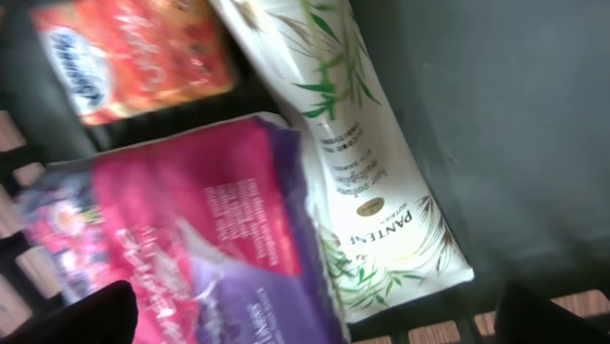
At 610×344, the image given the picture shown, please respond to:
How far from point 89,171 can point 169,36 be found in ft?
0.216

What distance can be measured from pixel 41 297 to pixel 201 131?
117 mm

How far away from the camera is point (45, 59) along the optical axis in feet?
0.584

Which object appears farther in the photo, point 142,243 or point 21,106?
point 21,106

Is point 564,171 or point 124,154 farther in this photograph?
point 564,171

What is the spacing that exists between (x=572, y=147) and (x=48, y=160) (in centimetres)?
26.9

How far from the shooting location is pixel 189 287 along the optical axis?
151mm

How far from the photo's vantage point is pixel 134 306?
0.099 m

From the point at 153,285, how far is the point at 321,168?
89 millimetres

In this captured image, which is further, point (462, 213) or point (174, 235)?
point (462, 213)

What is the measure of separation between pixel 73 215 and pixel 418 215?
15.1cm

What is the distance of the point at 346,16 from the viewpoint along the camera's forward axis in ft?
0.443

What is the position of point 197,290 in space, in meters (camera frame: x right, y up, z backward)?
(-0.046, -0.051, -0.151)

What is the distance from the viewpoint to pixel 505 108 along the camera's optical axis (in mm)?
163

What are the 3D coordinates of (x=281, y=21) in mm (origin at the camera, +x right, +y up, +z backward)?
(-8, 52, -123)

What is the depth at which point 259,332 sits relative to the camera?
0.159m

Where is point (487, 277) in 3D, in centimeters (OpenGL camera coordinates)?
(10.3, -5.9, -19.5)

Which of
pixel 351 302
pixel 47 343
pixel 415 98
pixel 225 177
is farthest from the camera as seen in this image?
pixel 351 302

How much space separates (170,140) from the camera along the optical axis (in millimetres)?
149

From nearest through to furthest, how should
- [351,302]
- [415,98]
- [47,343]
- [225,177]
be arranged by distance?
[47,343], [225,177], [415,98], [351,302]

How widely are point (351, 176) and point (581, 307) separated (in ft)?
0.463

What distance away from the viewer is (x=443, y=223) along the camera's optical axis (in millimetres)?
176

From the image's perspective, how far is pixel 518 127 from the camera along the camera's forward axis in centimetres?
16.6
